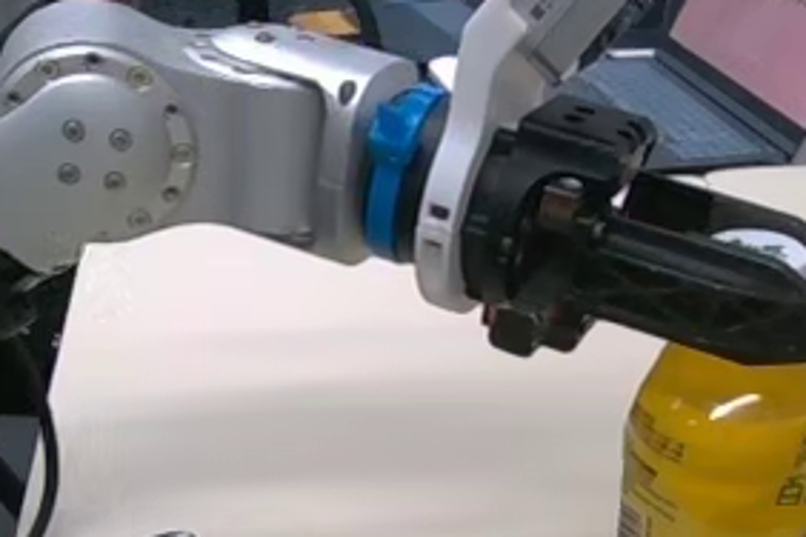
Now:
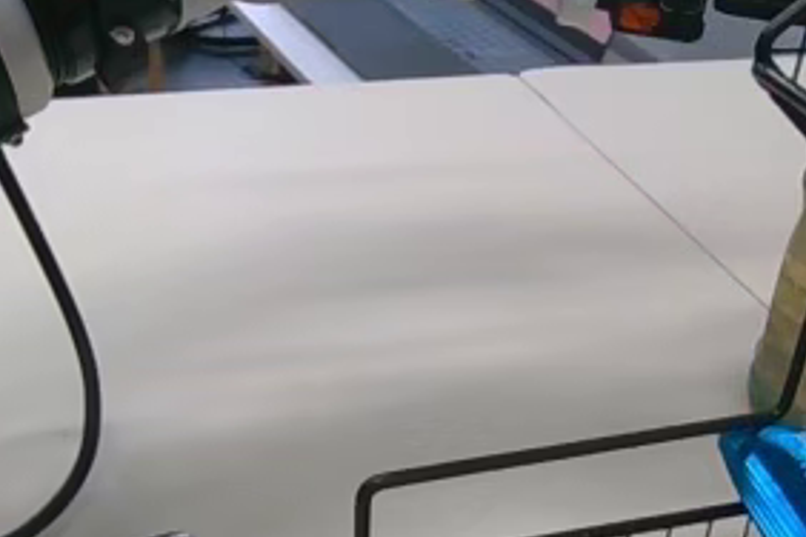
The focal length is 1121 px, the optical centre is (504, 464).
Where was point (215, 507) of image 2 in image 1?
out of view
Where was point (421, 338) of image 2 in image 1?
[579, 456]
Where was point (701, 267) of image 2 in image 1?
out of view
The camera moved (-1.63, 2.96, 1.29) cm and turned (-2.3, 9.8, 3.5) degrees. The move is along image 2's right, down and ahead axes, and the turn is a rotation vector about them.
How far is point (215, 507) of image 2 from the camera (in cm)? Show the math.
Match in image 1: out of view, so can't triangulate
Depth ≈ 37.1 cm
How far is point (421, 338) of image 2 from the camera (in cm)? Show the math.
Match in image 1: (579, 456)
Lens distortion: small
With the camera's turn undone = (579, 456) rotated by (2.3, -9.8, -3.5) degrees = (385, 412)
Parallax in y = 412 - 338 = 74 px
Pixels from centre = 412 - 464 = -52 px
Depth = (focal length * move down - pixels from centre * move ahead) / parallax = (1121 * 2.96 - (-52) * 1.29) / 74 = (3318.16 - (-67.08)) / 74 = 3385.24 / 74 = 45.7 cm
